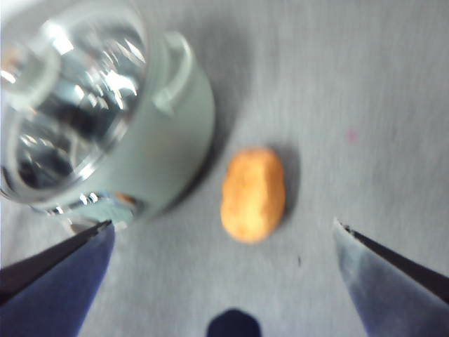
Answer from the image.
* **the potato separation from fingertips:** 15.3 centimetres
